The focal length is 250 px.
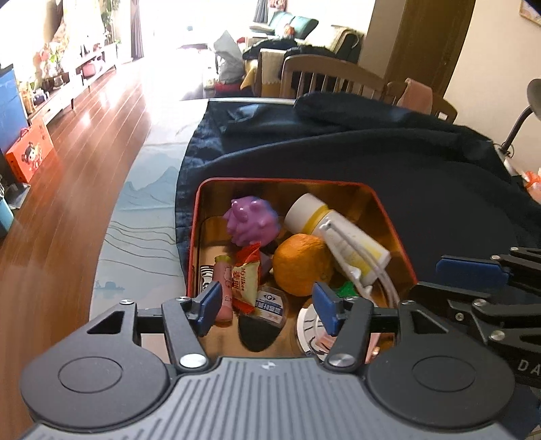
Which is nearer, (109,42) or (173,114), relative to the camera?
(173,114)

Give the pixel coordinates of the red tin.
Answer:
(389,217)

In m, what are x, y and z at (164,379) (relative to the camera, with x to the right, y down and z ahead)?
(-0.024, 0.035, 0.048)

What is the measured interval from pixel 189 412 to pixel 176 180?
1.030 feet

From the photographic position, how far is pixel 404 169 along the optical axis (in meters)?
0.400

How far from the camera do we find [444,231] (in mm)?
323

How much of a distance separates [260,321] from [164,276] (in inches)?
4.18

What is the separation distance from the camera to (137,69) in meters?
2.901

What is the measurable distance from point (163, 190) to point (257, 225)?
158 mm

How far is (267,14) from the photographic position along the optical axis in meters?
3.270

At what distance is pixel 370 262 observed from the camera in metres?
0.209

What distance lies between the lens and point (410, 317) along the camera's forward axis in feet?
0.260

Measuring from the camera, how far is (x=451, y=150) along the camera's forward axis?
449 millimetres

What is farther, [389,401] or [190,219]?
[190,219]

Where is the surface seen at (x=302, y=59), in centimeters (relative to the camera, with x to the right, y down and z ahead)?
(14.2, -66.7, 84.7)

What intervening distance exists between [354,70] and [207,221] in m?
0.991

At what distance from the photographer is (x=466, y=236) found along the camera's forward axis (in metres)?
0.323
